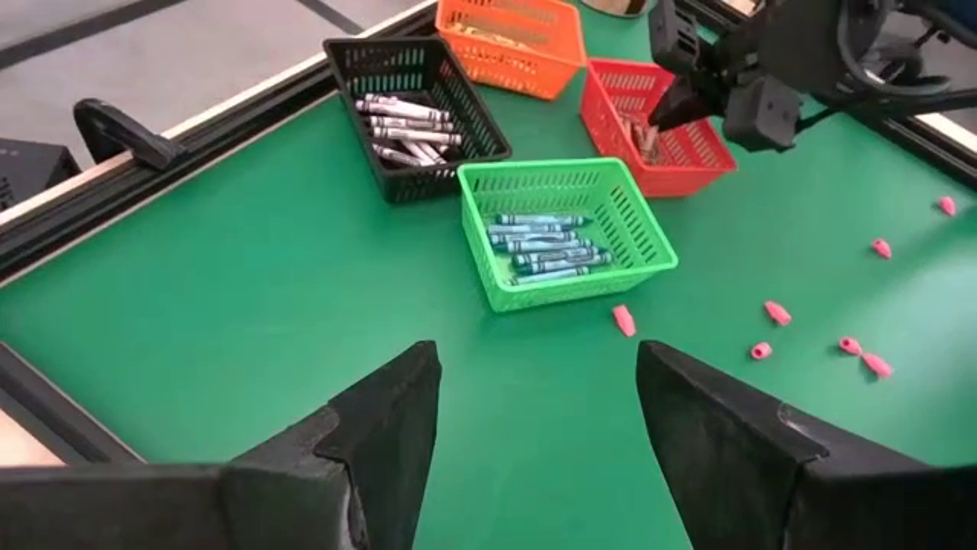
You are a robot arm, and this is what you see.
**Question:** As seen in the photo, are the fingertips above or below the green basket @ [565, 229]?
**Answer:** below

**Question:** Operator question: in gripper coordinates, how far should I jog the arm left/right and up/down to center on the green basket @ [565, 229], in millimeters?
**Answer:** right 53, down 55

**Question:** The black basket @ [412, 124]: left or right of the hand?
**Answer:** left

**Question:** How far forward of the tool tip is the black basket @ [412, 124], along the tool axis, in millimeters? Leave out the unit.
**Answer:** 372

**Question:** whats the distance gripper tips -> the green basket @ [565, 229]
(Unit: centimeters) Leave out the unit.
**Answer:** 34

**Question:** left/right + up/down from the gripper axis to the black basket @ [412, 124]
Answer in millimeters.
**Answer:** left 84, up 34

